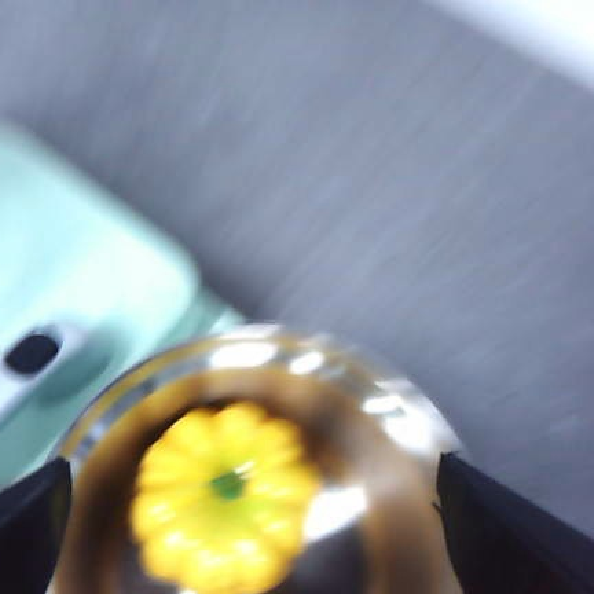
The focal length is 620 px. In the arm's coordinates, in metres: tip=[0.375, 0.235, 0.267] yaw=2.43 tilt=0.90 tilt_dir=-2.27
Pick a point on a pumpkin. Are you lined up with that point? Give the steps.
Pumpkin: pixel (224, 497)
Where the gripper would land, going straight down: (251, 583)
Offset right in the image ≈ -0.012 m
Offset up in the image ≈ 0.031 m
Image right, in the arm's axes = (cos(yaw), sin(yaw)) = (cos(2.43), sin(2.43)) = (-0.757, 0.653)
Image up, in the arm's axes = (-sin(yaw), cos(yaw)) = (-0.653, -0.757)
Move = offset right × image right + offset up × image up = -0.012 × (-0.757, 0.653) + 0.031 × (-0.653, -0.757) = (-0.011, -0.031) m
Target = tip + move = (0.375, 0.235) + (-0.011, -0.031) = (0.364, 0.204) m
Distance to move = √((-0.011)² + (-0.031)²) = 0.033 m
Lined up (within 0.02 m)? 0.033 ≥ 0.02, so no
